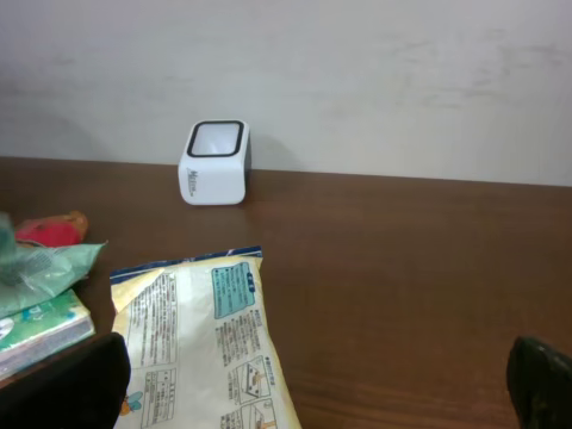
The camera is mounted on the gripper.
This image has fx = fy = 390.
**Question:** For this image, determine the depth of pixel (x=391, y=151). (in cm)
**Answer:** 59 centimetres

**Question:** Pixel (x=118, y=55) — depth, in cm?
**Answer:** 63 centimetres

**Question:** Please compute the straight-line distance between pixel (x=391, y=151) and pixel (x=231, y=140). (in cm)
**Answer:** 24 centimetres

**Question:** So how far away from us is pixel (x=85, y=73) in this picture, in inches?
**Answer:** 26 inches

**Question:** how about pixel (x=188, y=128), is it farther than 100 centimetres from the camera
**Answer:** no

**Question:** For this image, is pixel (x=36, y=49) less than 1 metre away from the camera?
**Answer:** yes

